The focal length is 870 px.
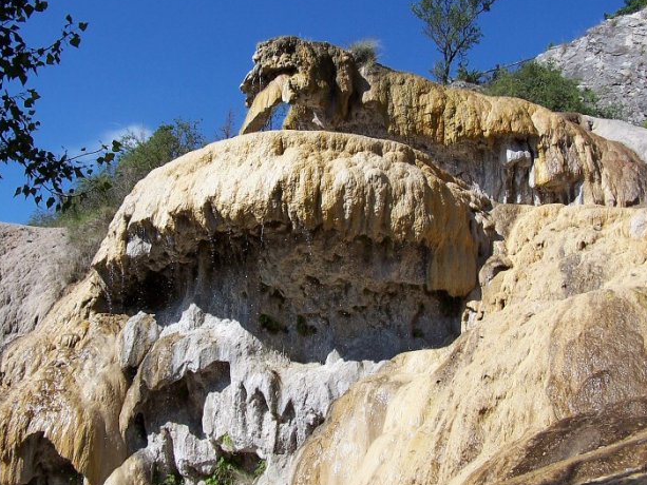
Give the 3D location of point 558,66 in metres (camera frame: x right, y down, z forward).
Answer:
(11.02, -8.23, 41.03)

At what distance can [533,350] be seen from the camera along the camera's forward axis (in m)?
10.2

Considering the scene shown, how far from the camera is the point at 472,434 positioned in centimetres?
987

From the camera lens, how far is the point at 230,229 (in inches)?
570

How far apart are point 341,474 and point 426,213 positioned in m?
4.50

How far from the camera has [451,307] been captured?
15332mm

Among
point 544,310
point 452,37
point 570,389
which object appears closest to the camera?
point 570,389

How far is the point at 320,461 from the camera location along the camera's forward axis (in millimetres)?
12815

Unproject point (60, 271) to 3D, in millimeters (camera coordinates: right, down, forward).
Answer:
(-6484, 716, 21449)

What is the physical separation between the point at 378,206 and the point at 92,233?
35.9ft

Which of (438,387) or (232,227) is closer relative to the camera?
(438,387)

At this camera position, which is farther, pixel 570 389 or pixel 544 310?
pixel 544 310

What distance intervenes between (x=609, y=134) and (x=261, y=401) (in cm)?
1250

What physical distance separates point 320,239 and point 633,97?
2673 cm

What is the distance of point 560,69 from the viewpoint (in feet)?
127

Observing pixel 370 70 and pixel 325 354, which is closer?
pixel 325 354

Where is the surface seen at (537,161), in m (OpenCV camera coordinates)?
(4.86, -1.83, 19.85)

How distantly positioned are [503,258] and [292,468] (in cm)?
509

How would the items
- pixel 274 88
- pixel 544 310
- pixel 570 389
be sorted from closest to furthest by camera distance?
1. pixel 570 389
2. pixel 544 310
3. pixel 274 88

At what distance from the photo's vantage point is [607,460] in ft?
22.9

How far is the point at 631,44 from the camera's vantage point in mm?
40294

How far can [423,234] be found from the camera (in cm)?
1426

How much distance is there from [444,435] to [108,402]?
7830mm
